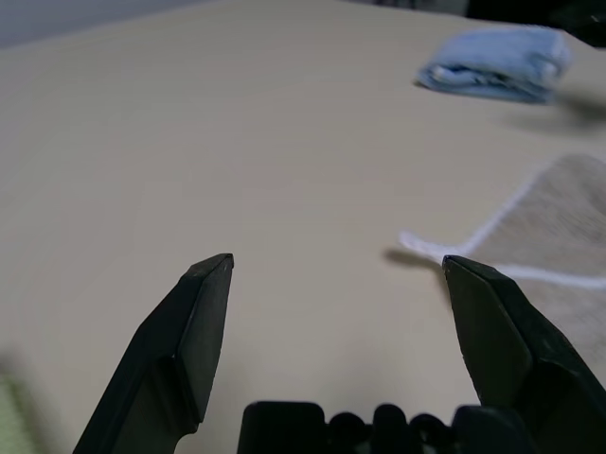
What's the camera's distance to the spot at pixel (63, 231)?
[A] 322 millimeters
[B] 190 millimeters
A
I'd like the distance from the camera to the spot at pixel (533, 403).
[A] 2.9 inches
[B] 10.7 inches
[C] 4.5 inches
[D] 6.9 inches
A
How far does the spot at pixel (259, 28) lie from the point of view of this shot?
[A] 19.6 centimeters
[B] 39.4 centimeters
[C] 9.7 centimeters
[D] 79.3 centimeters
D
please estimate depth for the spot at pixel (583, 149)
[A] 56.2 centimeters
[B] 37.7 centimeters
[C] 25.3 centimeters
B
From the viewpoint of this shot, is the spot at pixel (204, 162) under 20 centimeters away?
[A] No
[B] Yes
A
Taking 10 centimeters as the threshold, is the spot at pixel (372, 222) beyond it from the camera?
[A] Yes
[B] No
A
